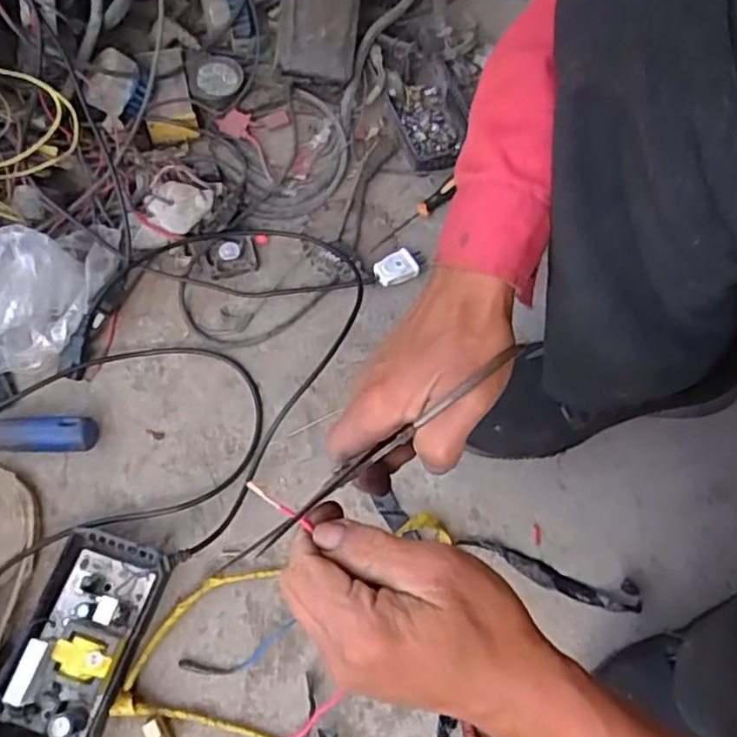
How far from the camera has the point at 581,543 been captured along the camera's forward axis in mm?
599

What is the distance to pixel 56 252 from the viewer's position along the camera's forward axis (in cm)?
63.0

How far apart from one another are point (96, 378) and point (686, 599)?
22.40 inches

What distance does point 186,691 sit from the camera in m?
0.55

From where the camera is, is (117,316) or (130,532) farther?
(117,316)

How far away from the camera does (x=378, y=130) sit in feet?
2.50

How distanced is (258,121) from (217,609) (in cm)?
52.9

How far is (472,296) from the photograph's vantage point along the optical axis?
35.9 centimetres

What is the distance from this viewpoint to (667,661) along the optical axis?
1.678 feet

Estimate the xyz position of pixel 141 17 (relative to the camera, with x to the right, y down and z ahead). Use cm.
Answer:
(-28.6, -44.2, 81.7)

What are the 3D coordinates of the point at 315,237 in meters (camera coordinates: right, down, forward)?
(-0.058, -0.145, 0.724)

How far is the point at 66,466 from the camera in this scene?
0.62 metres

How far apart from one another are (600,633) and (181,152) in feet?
2.14

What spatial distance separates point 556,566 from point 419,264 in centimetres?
32.3

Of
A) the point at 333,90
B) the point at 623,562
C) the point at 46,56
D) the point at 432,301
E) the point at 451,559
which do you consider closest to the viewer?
the point at 451,559

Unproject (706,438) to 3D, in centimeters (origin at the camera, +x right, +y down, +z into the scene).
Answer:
(31.9, 6.6, 63.3)

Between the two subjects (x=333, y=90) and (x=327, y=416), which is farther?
(x=333, y=90)

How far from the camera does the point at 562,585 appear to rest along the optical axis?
0.58 m

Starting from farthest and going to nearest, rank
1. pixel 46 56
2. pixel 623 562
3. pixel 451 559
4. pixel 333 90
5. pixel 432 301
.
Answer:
pixel 333 90 > pixel 46 56 > pixel 623 562 > pixel 432 301 > pixel 451 559

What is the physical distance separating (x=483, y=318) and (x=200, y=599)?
1.201ft

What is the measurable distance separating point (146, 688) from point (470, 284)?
41.7 centimetres

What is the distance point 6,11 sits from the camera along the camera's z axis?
25.48 inches

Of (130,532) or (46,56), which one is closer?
(130,532)
